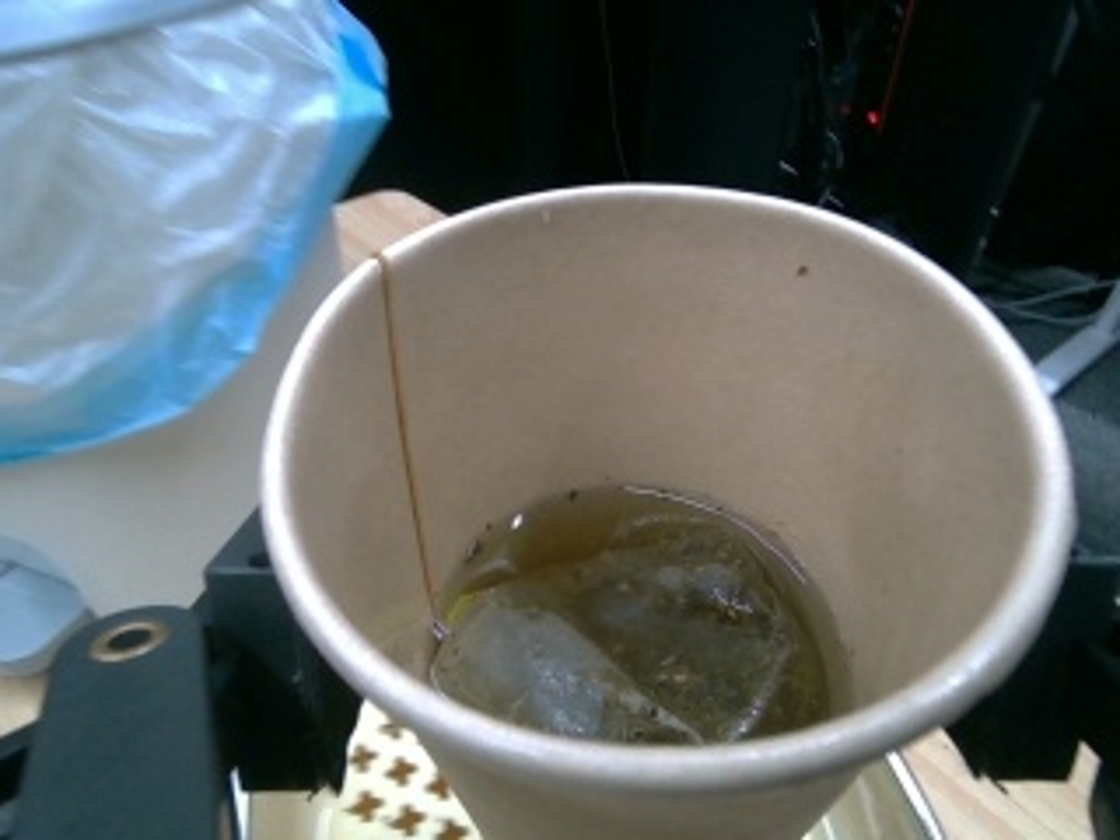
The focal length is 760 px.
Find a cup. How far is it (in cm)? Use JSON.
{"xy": [691, 341], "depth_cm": 9.9}
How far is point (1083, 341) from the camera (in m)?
1.624
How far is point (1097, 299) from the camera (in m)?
1.766
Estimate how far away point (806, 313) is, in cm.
9.0
